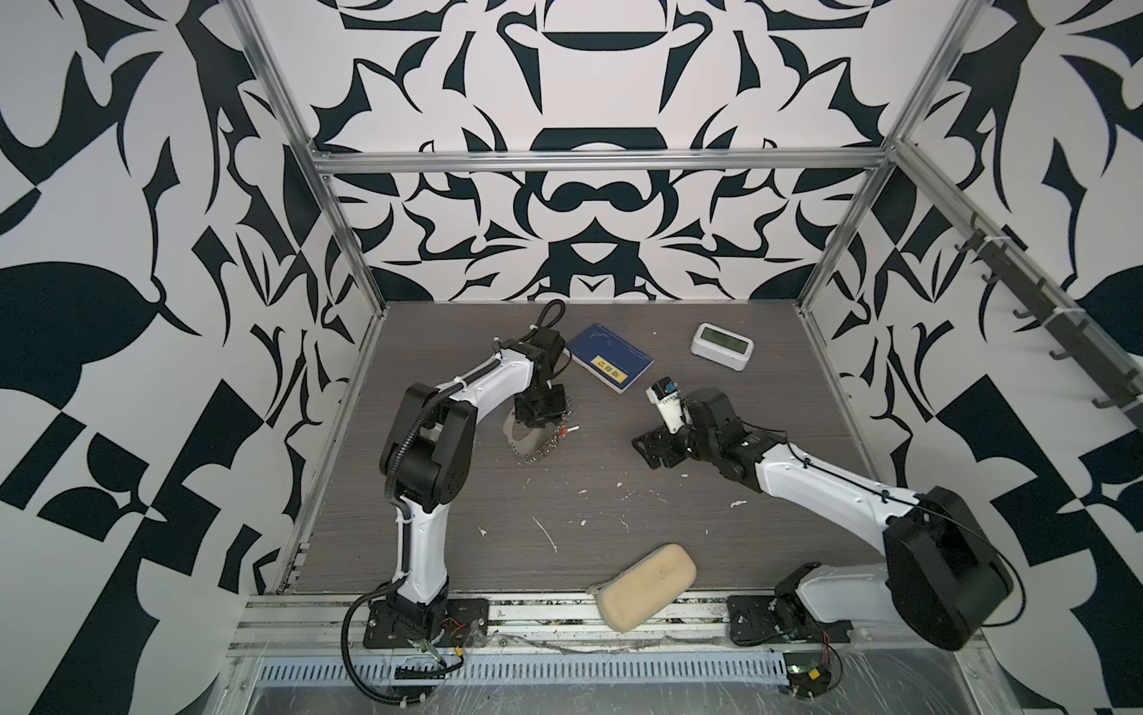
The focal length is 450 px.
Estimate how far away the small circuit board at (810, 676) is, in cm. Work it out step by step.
Real size ≈ 7.3 cm
Endpoints: (786, 676), (833, 676)
Size in pixels = 833 - 786 = 47 px
Depth = focal length * real size / size in pixels = 450 * 7.3 / 47 = 69.9 cm
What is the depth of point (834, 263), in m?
1.14
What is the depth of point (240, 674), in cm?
71.0
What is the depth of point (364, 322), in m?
1.25
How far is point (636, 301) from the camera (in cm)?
125.8
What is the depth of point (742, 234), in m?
1.12
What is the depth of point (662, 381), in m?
0.79
